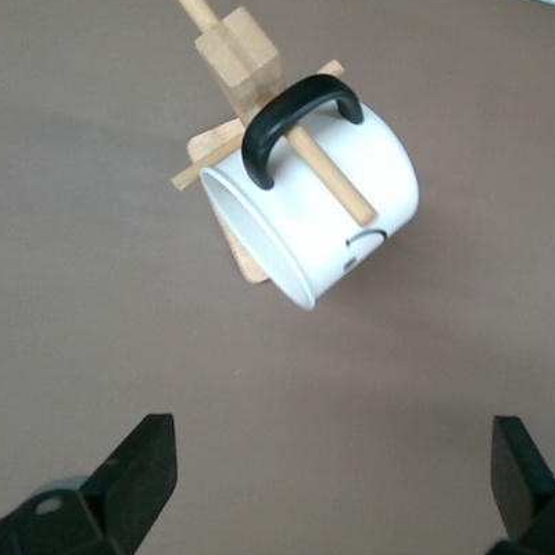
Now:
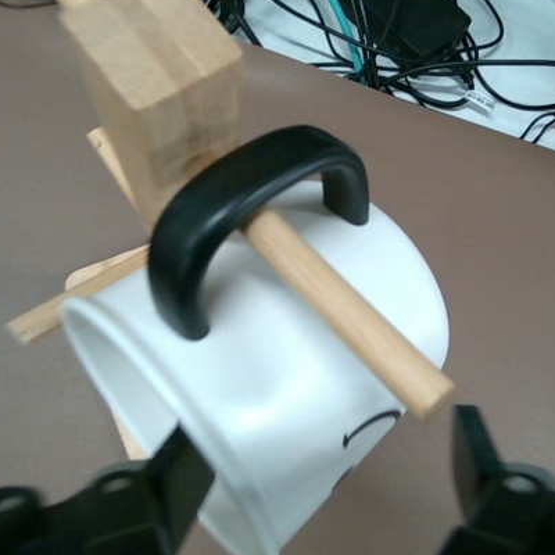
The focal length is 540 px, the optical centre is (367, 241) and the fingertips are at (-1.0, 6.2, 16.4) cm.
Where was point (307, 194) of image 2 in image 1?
[328, 106]
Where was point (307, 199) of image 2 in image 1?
[328, 108]
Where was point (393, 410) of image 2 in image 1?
[379, 230]
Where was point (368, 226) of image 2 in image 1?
[363, 124]
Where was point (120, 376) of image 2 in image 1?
[231, 206]
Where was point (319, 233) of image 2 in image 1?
[329, 133]
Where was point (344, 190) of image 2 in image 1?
[346, 107]
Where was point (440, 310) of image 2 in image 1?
[408, 175]
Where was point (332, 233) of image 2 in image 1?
[338, 131]
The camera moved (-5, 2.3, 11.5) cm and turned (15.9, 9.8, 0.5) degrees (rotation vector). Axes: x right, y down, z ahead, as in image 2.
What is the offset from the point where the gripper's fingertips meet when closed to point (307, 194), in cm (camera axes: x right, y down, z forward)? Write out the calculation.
Match in image 1: (328, 106)
Lens distortion: small
Without the rotation = (328, 106) rotated by (-15.9, -9.8, -0.5) degrees = (235, 258)
Shift in x = 235 - 307 = -72 px
Pixels from centre = 235 - 367 = -132 px
Depth = (focal length * move right - pixels from centre * move ahead) / shift = (540 * (-5) - (-132) * 11.5) / (-72) = (-2700 - (-1518)) / (-72) = -1182 / (-72) = 16.4 cm
Right of the camera = (x - centre x) * depth / focal length = (307 - 367) * 16.4 / 540 = -1.8 cm
Down from the camera = (y - centre y) * depth / focal length = (194 - 241) * 16.4 / 540 = -1.4 cm
From the fingertips = (right, down, depth) - fingertips = (-1.8, -1.4, 16.4) - (-1.0, 6.2, 16.4) = (-0.8, -7.6, 0.0) cm
Between the fingers? no
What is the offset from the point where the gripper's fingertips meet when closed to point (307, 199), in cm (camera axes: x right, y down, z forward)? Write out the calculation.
Match in image 1: (328, 108)
Lens distortion: small
Without the rotation = (328, 108) rotated by (-15.9, -9.8, -0.5) degrees = (234, 260)
Shift in x = 234 - 307 = -73 px
Pixels from centre = 234 - 367 = -133 px
Depth = (focal length * move right - pixels from centre * move ahead) / shift = (540 * (-5) - (-133) * 11.5) / (-73) = (-2700 - (-1529.5)) / (-73) = -1170.5 / (-73) = 16.0 cm
Right of the camera = (x - centre x) * depth / focal length = (307 - 367) * 16.0 / 540 = -1.8 cm
Down from the camera = (y - centre y) * depth / focal length = (199 - 241) * 16.0 / 540 = -1.2 cm
From the fingertips = (right, down, depth) - fingertips = (-1.8, -1.2, 16.0) - (-1.0, 6.2, 16.4) = (-0.8, -7.4, -0.4) cm
Between the fingers? no
